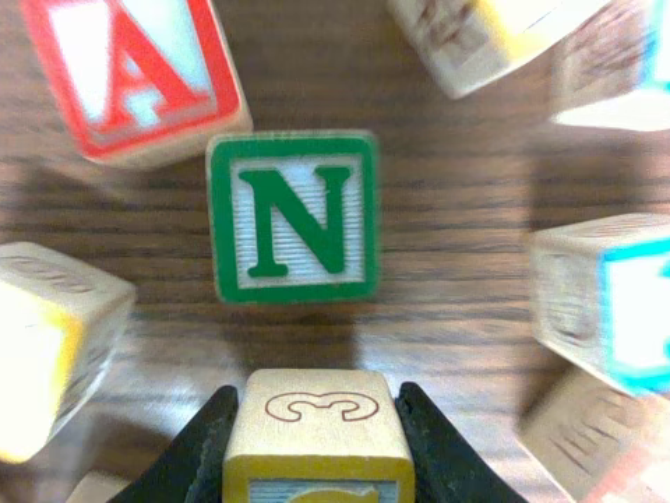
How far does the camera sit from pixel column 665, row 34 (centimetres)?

about 8.4 cm

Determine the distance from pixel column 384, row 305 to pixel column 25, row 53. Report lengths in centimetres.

about 10.3 cm

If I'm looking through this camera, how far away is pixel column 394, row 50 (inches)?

about 4.2 in

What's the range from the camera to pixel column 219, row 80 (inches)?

about 3.0 in

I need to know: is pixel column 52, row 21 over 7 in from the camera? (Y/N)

N

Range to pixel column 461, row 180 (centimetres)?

about 11.3 cm

